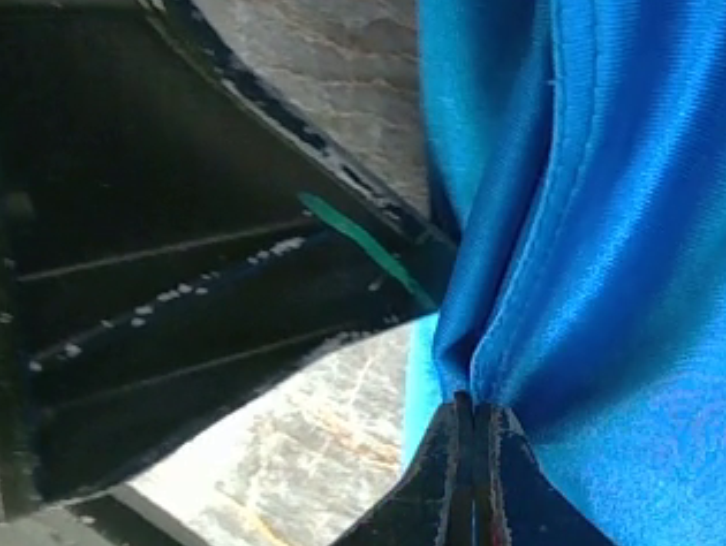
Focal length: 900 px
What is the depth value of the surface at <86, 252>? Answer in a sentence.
From the viewpoint of this photo, the surface at <86, 252> is 0.111 meters away.
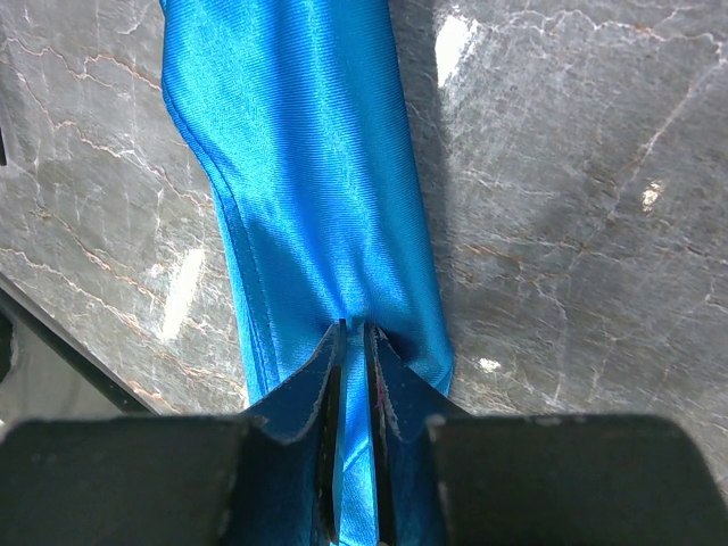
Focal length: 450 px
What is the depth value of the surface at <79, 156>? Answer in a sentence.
From the viewpoint of this photo, the surface at <79, 156> is 0.190 meters away.
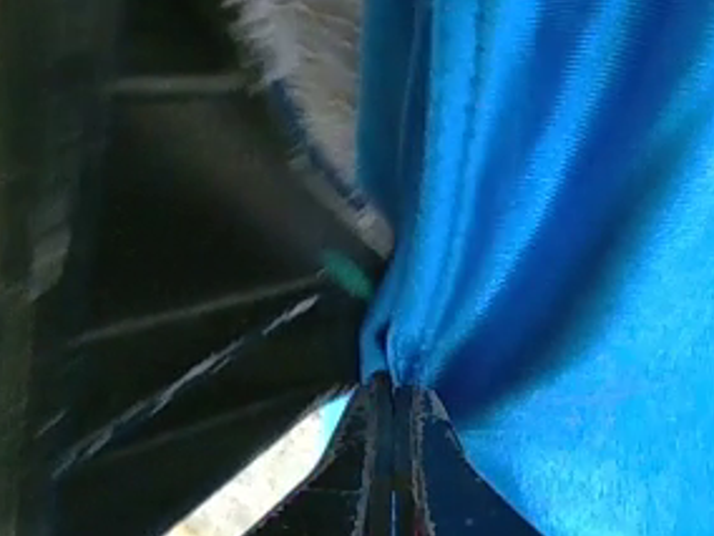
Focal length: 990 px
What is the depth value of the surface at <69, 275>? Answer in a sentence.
From the viewpoint of this photo, the surface at <69, 275> is 0.081 meters away.
